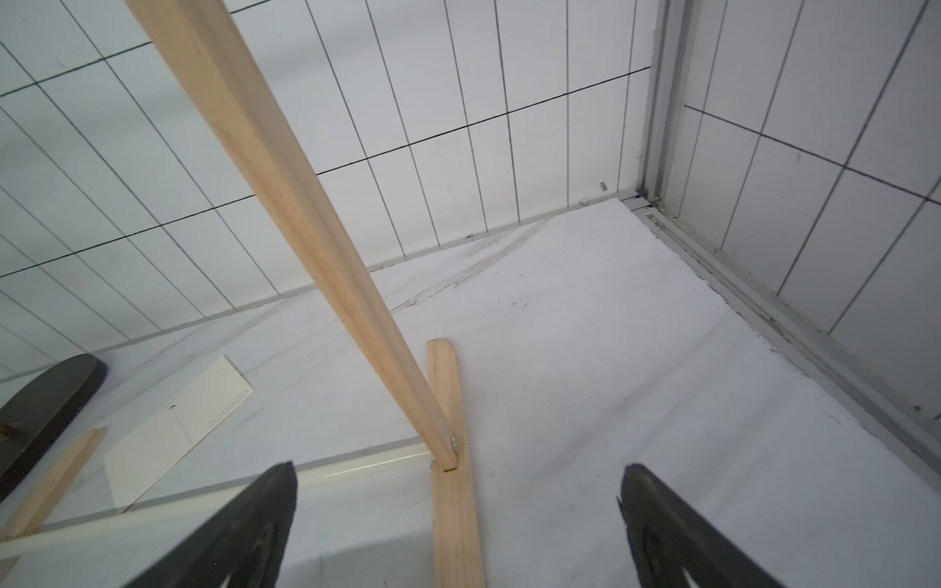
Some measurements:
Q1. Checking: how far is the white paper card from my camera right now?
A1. around 34.3 cm

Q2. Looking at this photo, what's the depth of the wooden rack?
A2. around 8.7 cm

